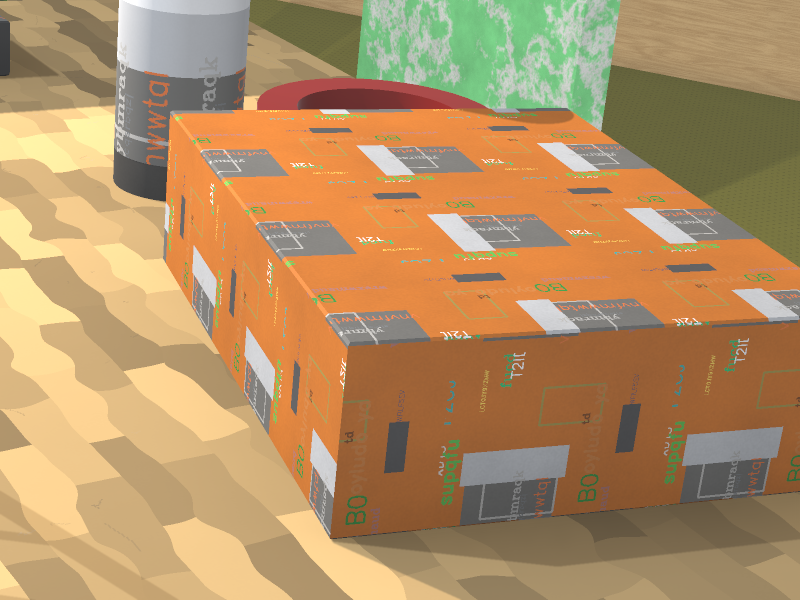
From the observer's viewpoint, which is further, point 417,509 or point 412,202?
point 412,202

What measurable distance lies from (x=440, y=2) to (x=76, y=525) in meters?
2.33

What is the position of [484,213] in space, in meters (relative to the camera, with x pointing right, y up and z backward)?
(0.027, 0.028, -0.540)

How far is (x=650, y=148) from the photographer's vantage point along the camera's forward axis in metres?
3.12

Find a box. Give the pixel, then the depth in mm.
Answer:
(482,315), 461 mm

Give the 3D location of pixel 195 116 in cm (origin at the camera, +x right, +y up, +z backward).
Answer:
(-7.4, 6.6, -60.7)

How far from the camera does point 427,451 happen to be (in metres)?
0.46

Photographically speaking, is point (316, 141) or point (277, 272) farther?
point (316, 141)

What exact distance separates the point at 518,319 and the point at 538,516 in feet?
0.20

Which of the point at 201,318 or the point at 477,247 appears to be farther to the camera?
the point at 201,318

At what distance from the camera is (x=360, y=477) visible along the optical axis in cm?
45.3

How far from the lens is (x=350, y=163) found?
1.883 ft

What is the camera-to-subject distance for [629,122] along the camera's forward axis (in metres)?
3.27

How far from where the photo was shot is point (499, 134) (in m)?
0.62

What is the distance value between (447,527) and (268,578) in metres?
0.06

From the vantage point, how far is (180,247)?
60.6 centimetres

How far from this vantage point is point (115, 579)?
429 millimetres

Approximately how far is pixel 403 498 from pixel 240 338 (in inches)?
3.93
